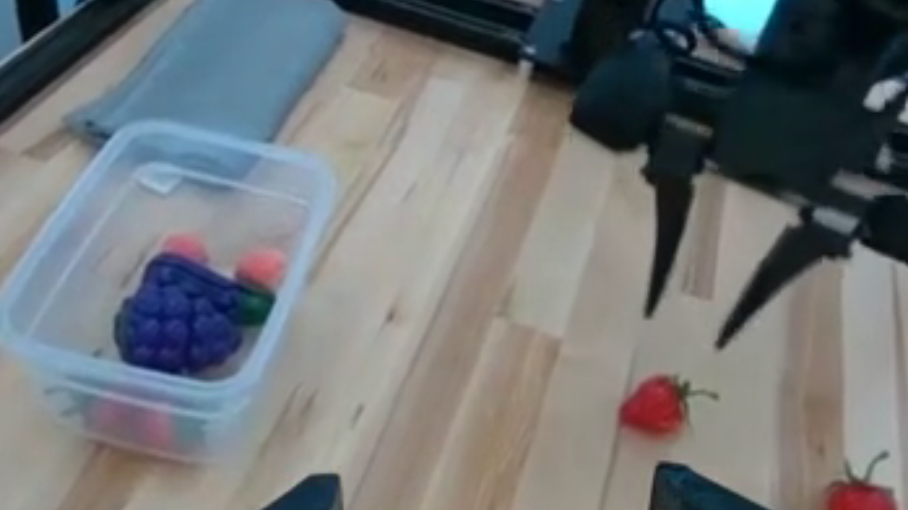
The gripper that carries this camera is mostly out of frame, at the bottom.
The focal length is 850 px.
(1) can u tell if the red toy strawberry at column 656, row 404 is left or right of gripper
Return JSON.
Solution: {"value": "right"}
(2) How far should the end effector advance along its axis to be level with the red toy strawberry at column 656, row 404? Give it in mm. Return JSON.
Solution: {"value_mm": 347}
